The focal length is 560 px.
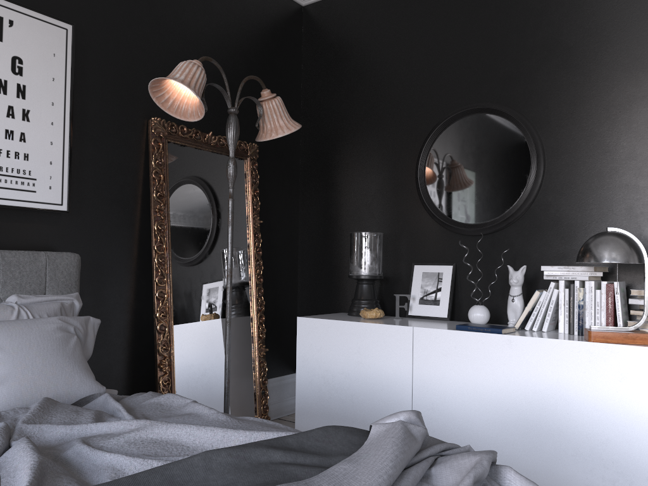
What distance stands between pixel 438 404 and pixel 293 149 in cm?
250

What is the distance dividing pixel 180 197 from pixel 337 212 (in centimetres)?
138

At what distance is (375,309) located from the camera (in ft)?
12.8

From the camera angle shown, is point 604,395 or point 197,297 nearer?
point 604,395

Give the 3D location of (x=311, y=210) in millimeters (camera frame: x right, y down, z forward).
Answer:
(-111, -375, 4796)

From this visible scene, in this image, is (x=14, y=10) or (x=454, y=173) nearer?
(x=14, y=10)

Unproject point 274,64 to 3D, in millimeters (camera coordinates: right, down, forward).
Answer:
(-408, -1562, 4613)

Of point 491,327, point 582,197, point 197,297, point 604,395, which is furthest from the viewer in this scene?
point 197,297

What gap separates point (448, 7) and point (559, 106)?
1.15 meters

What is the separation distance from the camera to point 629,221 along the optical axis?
3348 mm

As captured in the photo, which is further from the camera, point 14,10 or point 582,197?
point 582,197

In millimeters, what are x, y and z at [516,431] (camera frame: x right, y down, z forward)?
(1052, 970, 3063)

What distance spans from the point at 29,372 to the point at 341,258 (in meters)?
2.73

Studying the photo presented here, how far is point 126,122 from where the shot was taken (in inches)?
138

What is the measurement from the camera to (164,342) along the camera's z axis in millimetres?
3524

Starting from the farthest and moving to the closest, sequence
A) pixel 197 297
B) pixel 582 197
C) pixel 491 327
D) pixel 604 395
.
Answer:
pixel 197 297 > pixel 582 197 > pixel 491 327 > pixel 604 395

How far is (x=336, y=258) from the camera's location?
4.62 metres

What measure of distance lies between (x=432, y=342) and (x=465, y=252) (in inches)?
34.2

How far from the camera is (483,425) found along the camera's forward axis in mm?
3173

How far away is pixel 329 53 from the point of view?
4.73m

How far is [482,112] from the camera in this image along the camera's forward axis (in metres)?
3.88

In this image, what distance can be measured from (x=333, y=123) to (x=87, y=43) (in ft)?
6.64

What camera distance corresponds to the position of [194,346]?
3744 millimetres
